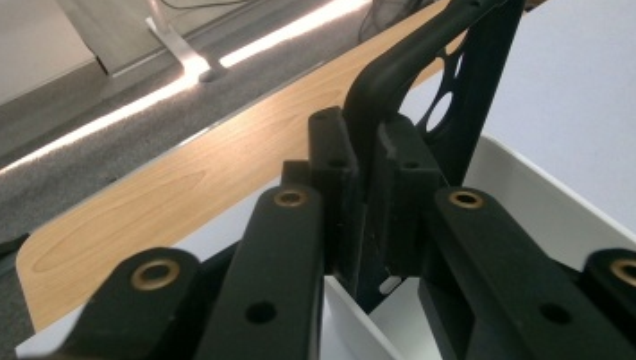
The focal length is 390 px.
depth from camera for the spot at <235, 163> Its depth is about 12.8 in.
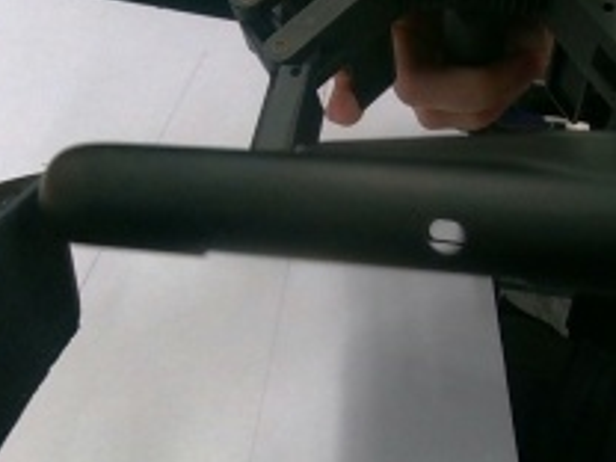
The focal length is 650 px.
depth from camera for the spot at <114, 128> Its depth is about 15.8 in.
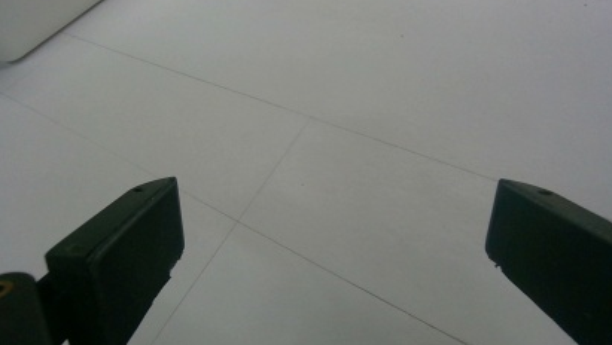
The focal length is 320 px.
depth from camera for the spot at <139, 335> Its depth is about 7.0 in.
